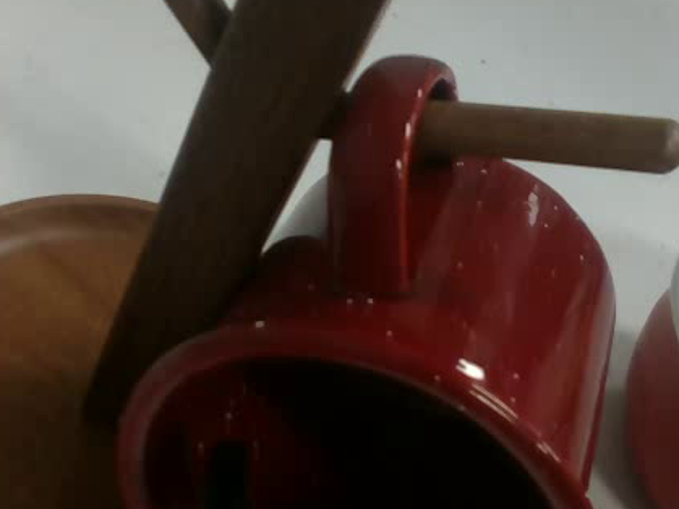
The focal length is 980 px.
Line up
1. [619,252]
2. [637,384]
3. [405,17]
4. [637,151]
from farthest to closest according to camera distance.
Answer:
[405,17], [619,252], [637,384], [637,151]

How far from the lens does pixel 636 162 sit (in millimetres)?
174

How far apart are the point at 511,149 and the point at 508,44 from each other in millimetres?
369

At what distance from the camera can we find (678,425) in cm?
32.2

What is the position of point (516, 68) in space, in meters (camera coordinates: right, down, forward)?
(0.092, -0.097, 0.523)

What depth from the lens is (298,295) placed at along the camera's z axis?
0.194 meters

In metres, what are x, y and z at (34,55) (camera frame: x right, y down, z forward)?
(-0.120, -0.078, 0.385)

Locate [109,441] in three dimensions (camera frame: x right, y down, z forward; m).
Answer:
(-0.066, 0.054, 0.279)

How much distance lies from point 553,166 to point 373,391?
0.258 m

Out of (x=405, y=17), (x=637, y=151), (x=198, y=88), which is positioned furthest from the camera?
(x=405, y=17)

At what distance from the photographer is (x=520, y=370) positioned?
0.186 metres

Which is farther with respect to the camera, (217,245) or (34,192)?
(34,192)

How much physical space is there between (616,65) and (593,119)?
1.363 feet

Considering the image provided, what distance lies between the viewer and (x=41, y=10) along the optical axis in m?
0.403

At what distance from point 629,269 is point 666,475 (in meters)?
0.136

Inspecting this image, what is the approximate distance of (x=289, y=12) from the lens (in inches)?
6.72

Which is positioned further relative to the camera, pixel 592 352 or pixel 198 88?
pixel 198 88

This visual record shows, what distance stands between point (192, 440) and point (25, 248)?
0.114m

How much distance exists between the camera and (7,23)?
0.390 meters

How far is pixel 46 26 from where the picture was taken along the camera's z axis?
1.309ft

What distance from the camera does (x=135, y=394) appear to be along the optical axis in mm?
200

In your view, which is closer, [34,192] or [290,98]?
[290,98]

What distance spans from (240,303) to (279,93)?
0.050 meters
